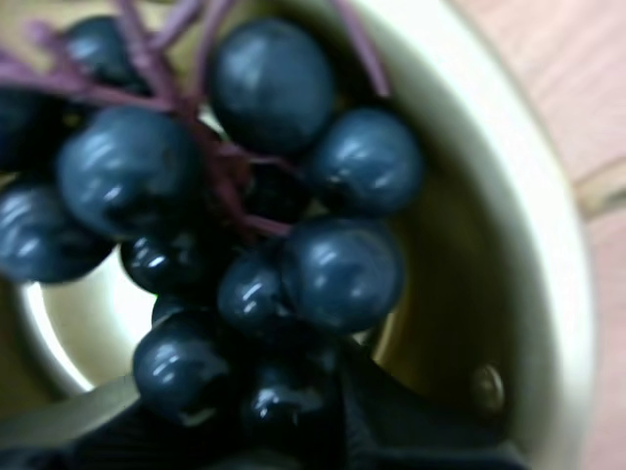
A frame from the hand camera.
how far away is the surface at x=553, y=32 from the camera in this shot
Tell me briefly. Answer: Looking through the camera, the surface at x=553, y=32 is about 11.5 centimetres away.
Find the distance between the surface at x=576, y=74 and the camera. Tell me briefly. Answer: Measured from the camera, the surface at x=576, y=74 is 11.8 centimetres away.
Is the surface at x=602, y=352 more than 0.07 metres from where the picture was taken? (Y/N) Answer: Y
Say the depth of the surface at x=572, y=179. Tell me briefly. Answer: Along the camera's viewing axis, the surface at x=572, y=179 is 12.5 centimetres out.
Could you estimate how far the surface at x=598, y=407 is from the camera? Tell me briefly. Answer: In camera coordinates, the surface at x=598, y=407 has a depth of 14.2 centimetres.
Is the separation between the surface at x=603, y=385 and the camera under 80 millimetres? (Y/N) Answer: N
